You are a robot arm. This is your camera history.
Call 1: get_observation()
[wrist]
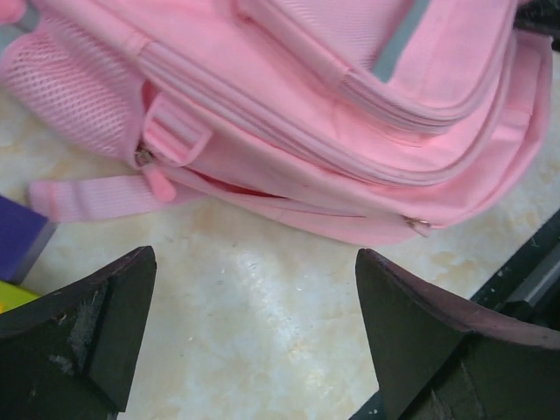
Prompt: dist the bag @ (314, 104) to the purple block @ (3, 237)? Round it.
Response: 18 centimeters

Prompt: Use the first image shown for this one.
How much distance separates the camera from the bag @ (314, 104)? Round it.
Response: 19 centimeters

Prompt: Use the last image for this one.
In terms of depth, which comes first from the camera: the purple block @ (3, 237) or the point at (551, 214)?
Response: the purple block @ (3, 237)

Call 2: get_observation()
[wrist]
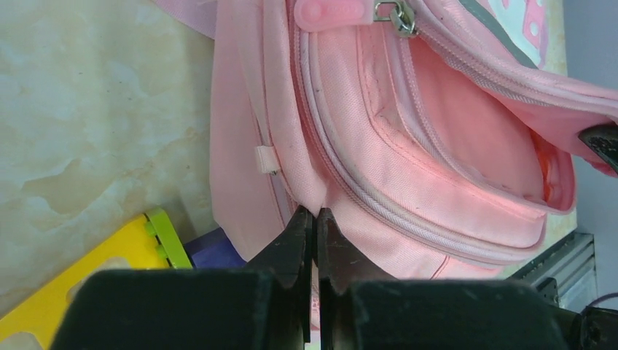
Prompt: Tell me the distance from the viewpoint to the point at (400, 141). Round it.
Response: 14 centimeters

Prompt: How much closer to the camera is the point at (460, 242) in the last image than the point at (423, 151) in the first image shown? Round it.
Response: 4 centimeters

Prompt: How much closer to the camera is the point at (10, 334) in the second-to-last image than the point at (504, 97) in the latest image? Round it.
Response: 11 centimeters

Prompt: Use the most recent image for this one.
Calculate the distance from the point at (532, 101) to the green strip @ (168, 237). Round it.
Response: 21 centimeters

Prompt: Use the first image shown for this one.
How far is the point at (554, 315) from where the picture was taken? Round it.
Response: 38 centimeters

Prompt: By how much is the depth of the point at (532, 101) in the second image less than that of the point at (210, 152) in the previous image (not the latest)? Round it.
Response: 5 centimeters

